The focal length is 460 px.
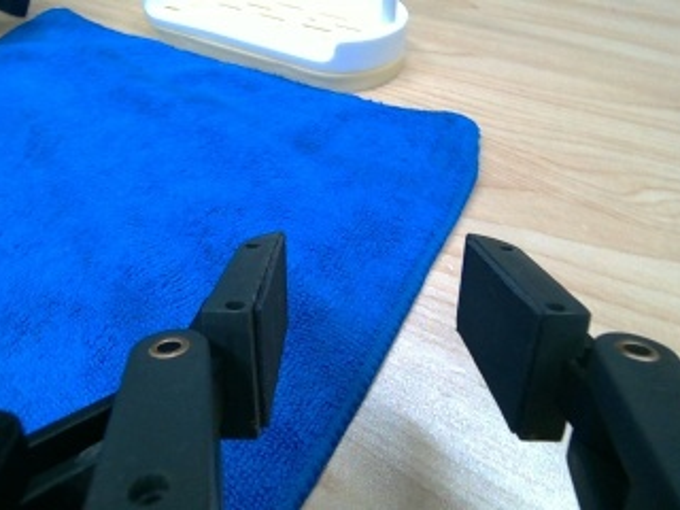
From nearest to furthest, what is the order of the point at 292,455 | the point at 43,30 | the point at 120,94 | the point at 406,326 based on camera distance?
the point at 292,455, the point at 406,326, the point at 120,94, the point at 43,30

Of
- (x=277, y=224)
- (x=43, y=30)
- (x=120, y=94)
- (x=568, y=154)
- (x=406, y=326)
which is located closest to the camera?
(x=406, y=326)

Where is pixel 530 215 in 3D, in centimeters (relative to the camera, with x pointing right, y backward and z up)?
(7.3, -17.8, 1.5)

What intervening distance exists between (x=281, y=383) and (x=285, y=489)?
28 mm

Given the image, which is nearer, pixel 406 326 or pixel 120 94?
pixel 406 326

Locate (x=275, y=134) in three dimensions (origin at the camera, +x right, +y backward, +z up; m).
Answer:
(-0.030, -0.210, 0.055)

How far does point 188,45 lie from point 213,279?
0.171 m

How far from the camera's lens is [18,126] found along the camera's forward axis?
0.216m

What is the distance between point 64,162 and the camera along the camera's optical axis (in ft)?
0.654

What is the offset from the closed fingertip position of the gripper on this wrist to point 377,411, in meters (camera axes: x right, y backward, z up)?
(0.002, -0.019, -0.038)

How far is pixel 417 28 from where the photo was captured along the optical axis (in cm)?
28.1

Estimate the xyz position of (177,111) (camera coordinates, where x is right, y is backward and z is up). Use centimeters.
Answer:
(-7.8, -22.2, 6.9)

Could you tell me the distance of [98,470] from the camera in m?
0.050

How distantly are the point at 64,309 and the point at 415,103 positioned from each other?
0.176 metres

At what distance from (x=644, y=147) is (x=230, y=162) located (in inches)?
7.16

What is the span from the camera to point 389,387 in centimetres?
13.5

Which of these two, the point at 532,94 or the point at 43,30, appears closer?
the point at 532,94

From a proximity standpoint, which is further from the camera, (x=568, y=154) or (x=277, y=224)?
(x=568, y=154)

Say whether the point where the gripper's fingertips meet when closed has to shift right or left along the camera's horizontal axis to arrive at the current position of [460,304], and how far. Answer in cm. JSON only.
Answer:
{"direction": "right", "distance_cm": 2.0}

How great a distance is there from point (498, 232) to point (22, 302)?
16.9cm

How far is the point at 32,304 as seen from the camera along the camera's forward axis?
15.3 centimetres

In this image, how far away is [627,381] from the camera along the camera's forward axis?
61 millimetres

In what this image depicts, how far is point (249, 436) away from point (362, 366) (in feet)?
0.209

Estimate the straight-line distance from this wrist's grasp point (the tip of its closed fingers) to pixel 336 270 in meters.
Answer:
0.049

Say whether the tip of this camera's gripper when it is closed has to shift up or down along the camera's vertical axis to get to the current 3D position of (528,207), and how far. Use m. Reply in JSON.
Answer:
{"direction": "up", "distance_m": 0.025}

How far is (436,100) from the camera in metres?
0.229

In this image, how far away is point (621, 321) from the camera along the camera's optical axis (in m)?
0.147
